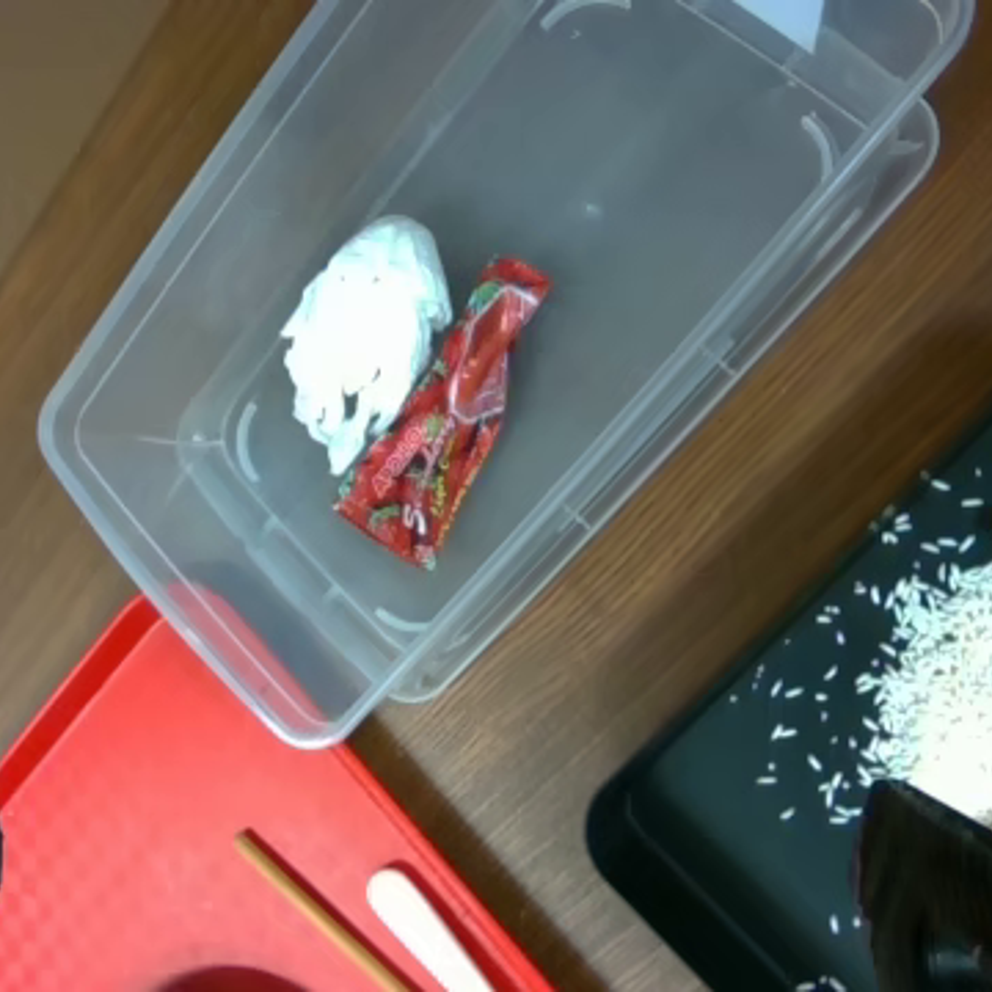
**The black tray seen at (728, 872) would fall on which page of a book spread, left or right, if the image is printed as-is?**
right

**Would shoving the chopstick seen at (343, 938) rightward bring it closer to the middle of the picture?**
yes

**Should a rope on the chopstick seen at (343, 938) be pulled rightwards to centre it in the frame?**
yes

